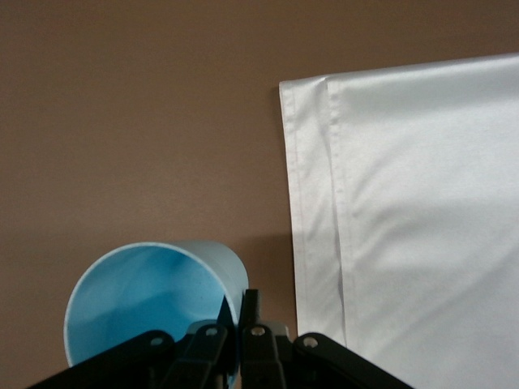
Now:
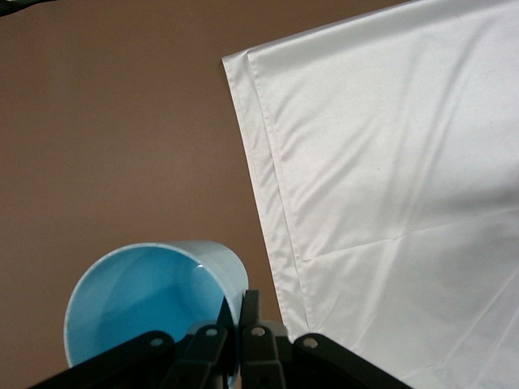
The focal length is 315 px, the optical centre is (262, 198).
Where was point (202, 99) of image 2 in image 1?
[235, 141]
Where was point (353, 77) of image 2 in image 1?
[496, 146]
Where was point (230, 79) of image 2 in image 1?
[289, 118]
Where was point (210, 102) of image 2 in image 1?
[248, 148]
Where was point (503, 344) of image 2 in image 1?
out of view
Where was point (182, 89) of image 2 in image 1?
[205, 120]
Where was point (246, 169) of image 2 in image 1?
[291, 272]
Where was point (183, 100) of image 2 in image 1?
[203, 139]
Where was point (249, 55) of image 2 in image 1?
[330, 84]
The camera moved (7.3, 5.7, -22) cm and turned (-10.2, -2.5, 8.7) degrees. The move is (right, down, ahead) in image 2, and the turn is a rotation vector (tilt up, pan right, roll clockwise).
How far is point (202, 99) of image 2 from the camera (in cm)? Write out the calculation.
In image 1: (235, 141)
Lens distortion: small
Corrected for the turn = (235, 141) rotated by (10.2, 2.5, -8.7) degrees = (235, 85)
Disparity in x = 235 - 202 = 33 px
Pixels from centre = 235 - 262 = -27 px
Depth = (focal length × move right - pixels from centre × move ahead) / disparity = (315 × 7.3 - (-27) × (-22)) / 33 = (2299.5 - 594) / 33 = 1705.5 / 33 = 51.7 cm
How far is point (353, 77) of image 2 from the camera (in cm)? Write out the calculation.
In image 1: (496, 146)
Lens distortion: small
Corrected for the turn = (496, 146) rotated by (10.2, 2.5, -8.7) degrees = (517, 43)
Disparity in x = 517 - 353 = 164 px
Pixels from centre = 517 - 262 = 255 px
Depth = (focal length × move right - pixels from centre × move ahead) / disparity = (315 × 7.3 - 255 × (-22)) / 164 = (2299.5 - (-5610)) / 164 = 7909.5 / 164 = 48.2 cm
